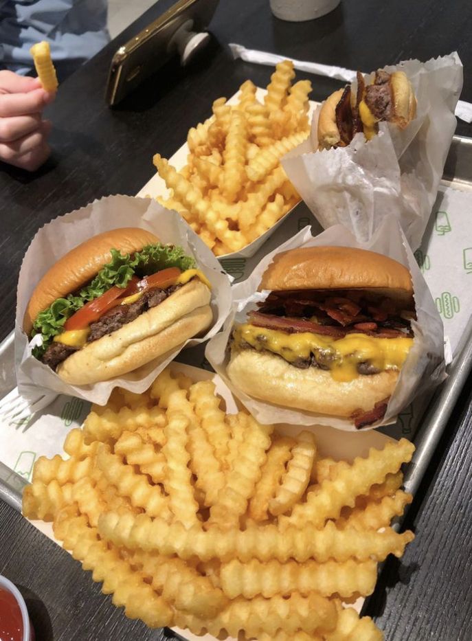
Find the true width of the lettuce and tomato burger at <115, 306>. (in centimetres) 9.0 cm
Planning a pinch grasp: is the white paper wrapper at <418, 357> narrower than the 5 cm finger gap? No
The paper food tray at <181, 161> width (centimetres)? 11.9 cm
